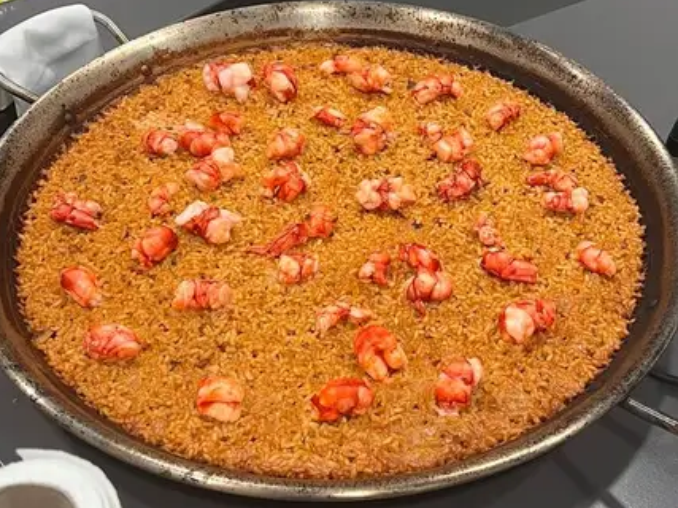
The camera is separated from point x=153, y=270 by 110 centimeters.
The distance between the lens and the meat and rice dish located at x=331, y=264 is 111 centimeters.
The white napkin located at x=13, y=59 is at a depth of 121 centimeters.
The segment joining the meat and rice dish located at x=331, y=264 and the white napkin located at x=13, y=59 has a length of 33 centimeters.
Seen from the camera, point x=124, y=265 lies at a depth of 110 centimeters.
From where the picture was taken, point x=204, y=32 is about 124 centimeters away.
